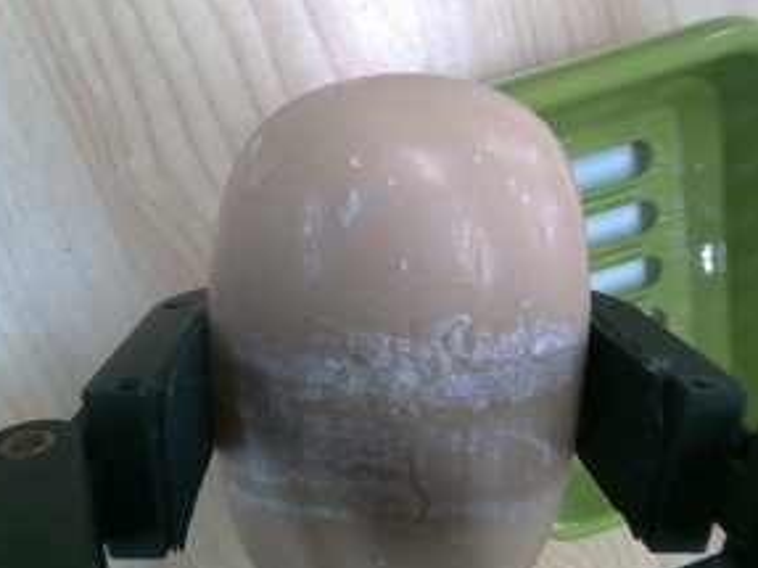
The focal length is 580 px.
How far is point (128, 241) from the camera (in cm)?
16.0
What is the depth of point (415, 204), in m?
0.070
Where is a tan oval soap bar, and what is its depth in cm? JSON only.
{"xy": [400, 286], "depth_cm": 7.1}
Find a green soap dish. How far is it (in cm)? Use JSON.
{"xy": [677, 112], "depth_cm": 15.9}
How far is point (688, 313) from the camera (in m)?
0.184
